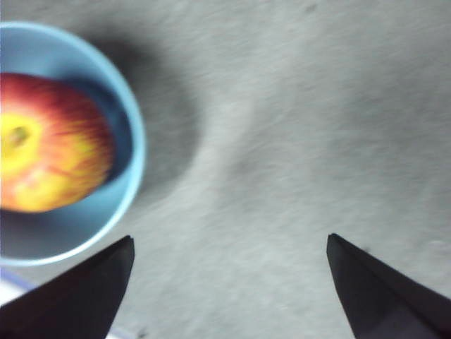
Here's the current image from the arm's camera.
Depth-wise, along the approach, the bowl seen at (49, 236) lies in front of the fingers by 0.049 meters.
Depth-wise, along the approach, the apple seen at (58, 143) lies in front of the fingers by 0.038 meters.
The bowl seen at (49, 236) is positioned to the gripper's left.
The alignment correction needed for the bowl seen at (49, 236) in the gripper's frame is 0.102 meters left and 0.028 meters down.
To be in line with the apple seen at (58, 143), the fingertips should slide 0.081 meters left.
